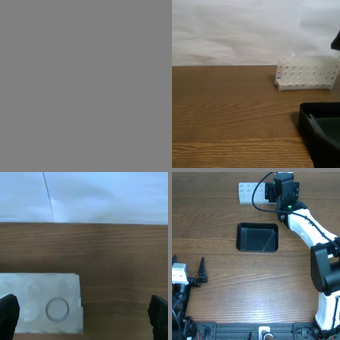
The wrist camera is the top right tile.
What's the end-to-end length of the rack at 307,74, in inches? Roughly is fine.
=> 7 inches
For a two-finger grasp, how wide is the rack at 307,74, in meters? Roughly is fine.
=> 0.10 meters
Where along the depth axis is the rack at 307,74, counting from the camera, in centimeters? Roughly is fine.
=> 45 centimeters
